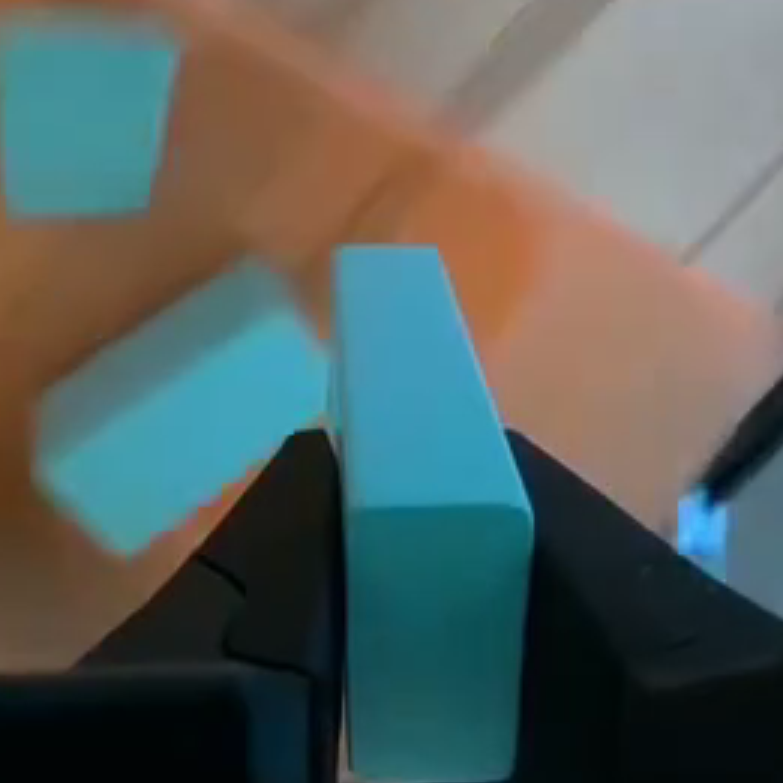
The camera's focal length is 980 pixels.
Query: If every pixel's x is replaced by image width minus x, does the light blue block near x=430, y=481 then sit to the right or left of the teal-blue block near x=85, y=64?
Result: Left.
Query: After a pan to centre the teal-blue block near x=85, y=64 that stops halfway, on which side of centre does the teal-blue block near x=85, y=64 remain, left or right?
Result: Left.
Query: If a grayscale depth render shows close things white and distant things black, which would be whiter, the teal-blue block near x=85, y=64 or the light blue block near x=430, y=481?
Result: The light blue block.
